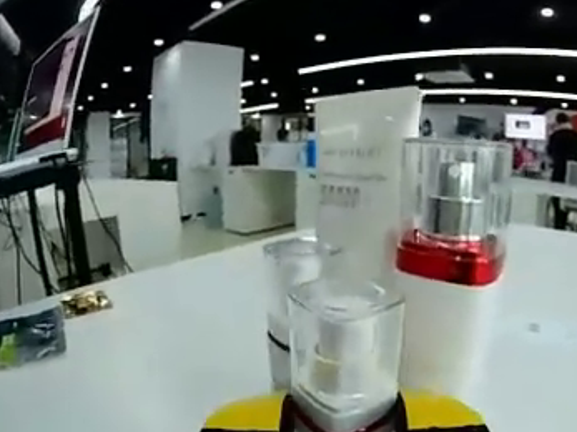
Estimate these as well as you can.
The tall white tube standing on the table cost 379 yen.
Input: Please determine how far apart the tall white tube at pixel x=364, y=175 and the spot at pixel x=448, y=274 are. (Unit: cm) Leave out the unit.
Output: 6
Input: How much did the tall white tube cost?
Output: 379 yen
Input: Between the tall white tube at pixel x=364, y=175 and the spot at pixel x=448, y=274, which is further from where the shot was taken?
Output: tall white tube
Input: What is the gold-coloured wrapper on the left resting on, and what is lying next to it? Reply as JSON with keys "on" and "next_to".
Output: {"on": "white table", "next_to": "dark packet with a bit of green"}
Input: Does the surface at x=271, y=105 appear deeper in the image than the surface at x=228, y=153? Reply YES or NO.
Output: YES
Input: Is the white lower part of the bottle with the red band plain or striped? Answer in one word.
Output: Plain
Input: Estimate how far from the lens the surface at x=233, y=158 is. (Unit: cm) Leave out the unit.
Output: 380
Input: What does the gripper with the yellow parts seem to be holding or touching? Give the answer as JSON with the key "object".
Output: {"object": "bottle with a clear cap"}
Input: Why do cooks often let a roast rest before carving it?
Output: So it keeps its juices
